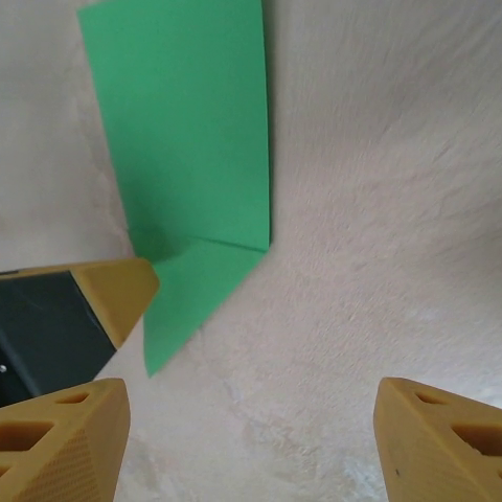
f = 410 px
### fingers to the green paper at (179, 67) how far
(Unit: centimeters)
Roughly 14 cm.

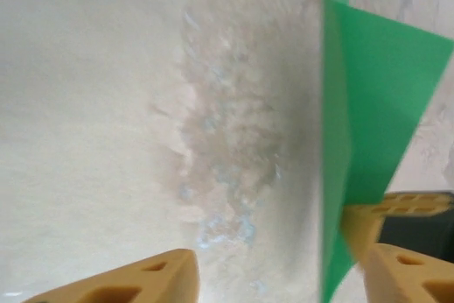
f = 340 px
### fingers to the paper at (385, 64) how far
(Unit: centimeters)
Roughly 14 cm.

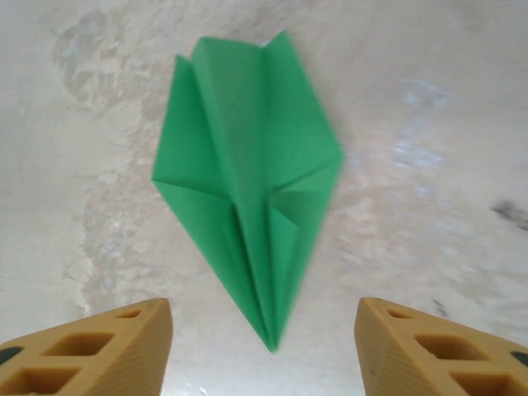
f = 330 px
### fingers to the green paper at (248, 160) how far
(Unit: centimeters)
Roughly 13 cm.

